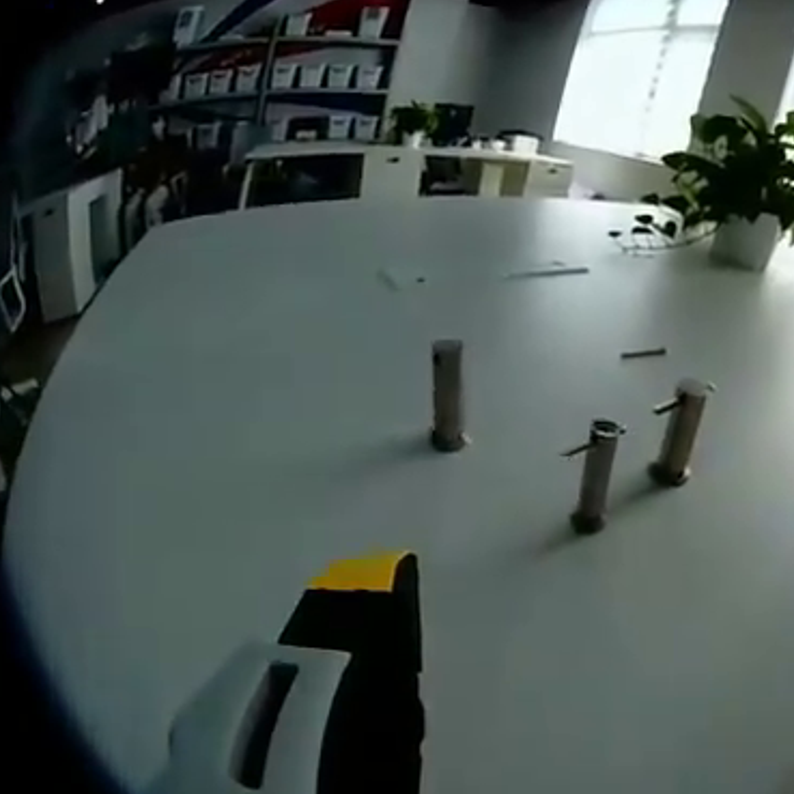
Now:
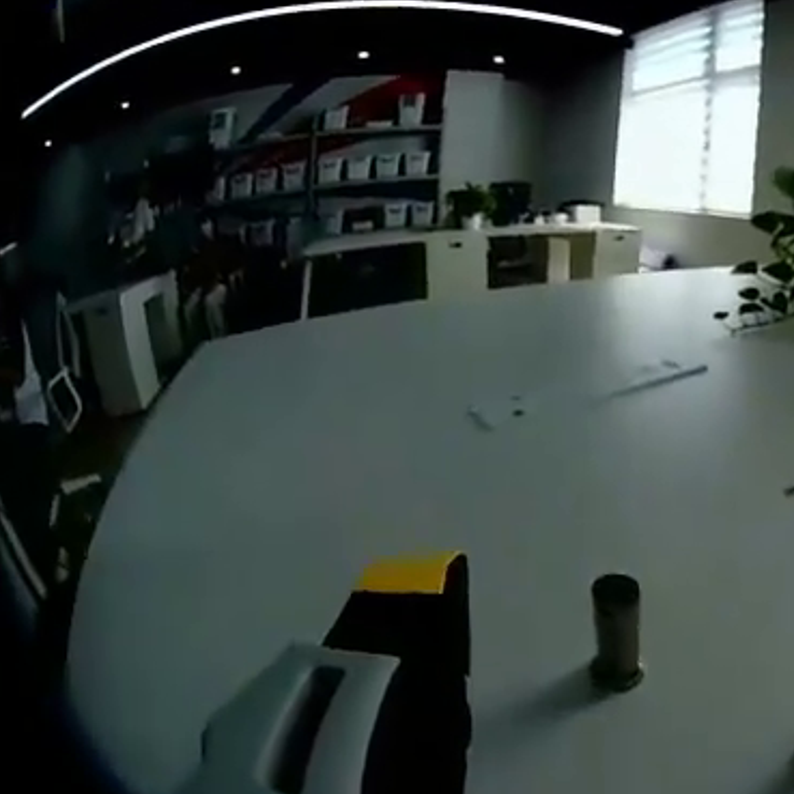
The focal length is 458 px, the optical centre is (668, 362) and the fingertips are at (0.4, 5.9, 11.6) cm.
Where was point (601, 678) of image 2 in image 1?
[435, 441]
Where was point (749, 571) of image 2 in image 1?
[574, 400]
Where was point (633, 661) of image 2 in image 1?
[457, 432]
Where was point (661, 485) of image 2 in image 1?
[523, 338]
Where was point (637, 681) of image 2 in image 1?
[460, 446]
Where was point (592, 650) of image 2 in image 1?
[436, 426]
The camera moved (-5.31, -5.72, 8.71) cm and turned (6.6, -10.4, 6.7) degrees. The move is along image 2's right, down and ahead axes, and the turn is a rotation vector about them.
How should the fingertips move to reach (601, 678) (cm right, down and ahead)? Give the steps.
In image 1: (435, 441)
Lens distortion: too large to triangulate
Estimated depth ≈ 17.8 cm
Right of the camera ≈ -3.2 cm
Down from the camera ≈ 15.0 cm
From the fingertips = (right, down, depth) − fingertips = (-3.2, 15.0, 17.8) − (0.4, 5.9, 11.6) = (-3.6, 9.1, 6.2) cm
If I closed now, would that point be between the fingertips? no
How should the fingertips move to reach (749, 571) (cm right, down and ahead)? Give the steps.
In image 1: (574, 400)
Lens distortion: too large to triangulate
Estimated depth ≈ 25.9 cm
Right of the camera ≈ 5.1 cm
Down from the camera ≈ 12.9 cm
From the fingertips = (right, down, depth) − fingertips = (5.1, 12.9, 25.9) − (0.4, 5.9, 11.6) = (4.7, 7.0, 14.3) cm
If I closed now, would that point be between the fingertips? no
